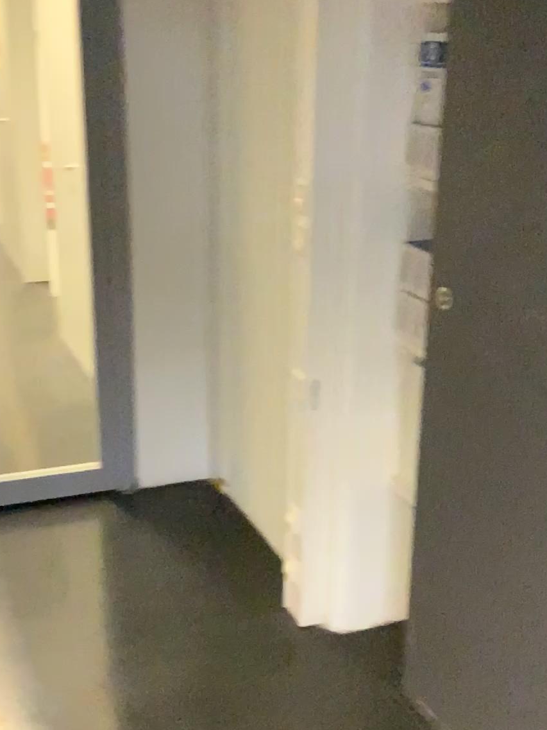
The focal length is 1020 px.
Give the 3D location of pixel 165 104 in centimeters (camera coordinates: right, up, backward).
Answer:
(-35, 84, -336)

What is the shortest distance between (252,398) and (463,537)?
1224mm

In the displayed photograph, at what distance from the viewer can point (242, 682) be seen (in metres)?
2.62

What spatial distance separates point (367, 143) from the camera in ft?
8.00

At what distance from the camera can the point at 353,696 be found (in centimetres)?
256

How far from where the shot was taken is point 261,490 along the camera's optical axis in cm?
329

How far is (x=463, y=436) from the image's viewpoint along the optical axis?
2.17 m

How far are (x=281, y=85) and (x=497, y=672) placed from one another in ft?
5.48

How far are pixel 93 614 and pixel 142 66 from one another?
170 cm

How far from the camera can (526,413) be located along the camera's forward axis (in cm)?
193

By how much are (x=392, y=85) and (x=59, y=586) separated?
173 cm

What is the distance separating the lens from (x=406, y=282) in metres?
2.55

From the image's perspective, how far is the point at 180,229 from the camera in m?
3.50

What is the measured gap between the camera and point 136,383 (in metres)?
3.63

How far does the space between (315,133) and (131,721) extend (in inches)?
57.8

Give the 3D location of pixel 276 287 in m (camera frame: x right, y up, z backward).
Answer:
(0.01, 0.23, -3.01)

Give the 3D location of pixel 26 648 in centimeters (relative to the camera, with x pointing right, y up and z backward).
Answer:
(-66, -76, -274)
